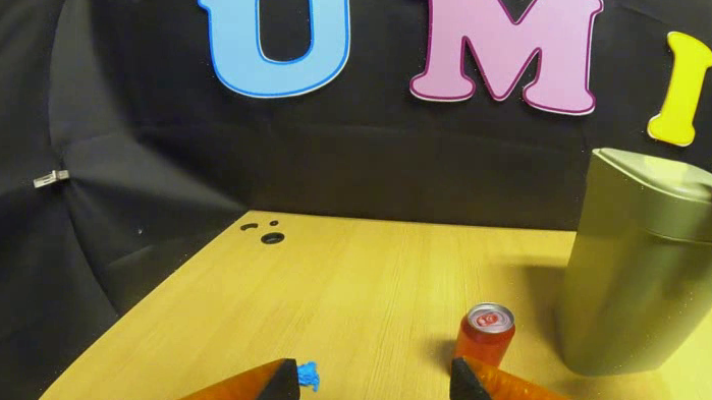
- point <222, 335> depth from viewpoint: 41.6 cm
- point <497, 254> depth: 60.9 cm
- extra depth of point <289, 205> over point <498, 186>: 14.8 cm
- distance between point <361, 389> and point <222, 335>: 22.5 cm
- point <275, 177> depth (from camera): 74.8 cm
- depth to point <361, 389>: 32.7 cm
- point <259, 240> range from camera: 71.1 cm
